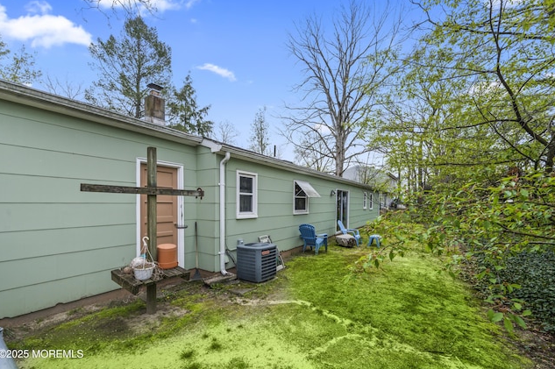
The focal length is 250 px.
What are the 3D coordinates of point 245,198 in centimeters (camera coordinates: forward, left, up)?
(587, 75, -33)

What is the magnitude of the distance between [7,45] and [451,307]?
19.6 meters

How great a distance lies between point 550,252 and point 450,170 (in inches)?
140

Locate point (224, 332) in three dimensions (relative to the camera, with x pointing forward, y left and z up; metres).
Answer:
(3.12, 0.66, -1.86)

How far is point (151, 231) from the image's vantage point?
347cm

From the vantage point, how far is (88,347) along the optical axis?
277 cm

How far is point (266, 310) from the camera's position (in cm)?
376

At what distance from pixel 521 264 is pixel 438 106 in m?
4.12

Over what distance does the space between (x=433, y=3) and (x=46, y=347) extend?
6815 millimetres

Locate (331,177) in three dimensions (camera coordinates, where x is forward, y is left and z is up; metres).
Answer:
(9.82, -2.16, 0.28)

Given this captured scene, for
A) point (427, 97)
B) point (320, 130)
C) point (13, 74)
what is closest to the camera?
point (427, 97)

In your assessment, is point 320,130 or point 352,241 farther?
point 320,130

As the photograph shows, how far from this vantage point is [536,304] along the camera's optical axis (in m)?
3.77

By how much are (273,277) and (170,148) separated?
133 inches

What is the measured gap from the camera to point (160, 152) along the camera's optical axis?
4.61 m

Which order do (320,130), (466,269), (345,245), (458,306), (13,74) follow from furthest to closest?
1. (320,130)
2. (13,74)
3. (345,245)
4. (466,269)
5. (458,306)

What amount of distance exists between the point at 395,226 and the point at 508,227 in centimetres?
91

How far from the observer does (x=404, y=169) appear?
21.9 feet

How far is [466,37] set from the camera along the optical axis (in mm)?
3739

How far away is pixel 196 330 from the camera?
10.3ft

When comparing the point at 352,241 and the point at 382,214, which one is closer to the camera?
the point at 382,214

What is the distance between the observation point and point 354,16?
54.1ft

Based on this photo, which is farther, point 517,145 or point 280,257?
point 280,257
